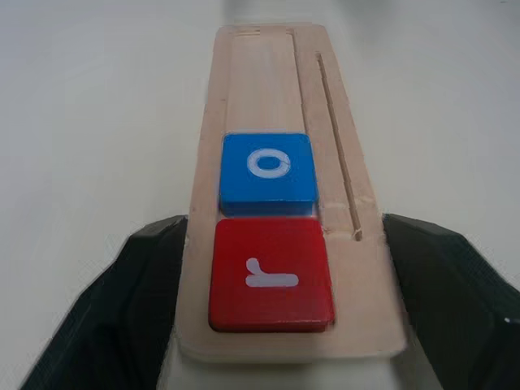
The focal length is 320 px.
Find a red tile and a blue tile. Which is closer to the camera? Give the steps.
Red tile: at (288, 296), depth ≈ 8.1 cm
Blue tile: at (268, 176), depth ≈ 10.5 cm
Depths: 8.1 < 10.5
Closer: red tile
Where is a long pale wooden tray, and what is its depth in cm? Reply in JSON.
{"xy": [275, 79], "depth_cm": 15.0}
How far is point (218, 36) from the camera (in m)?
0.174
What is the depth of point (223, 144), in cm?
11.6
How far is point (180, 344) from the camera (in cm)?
7.9
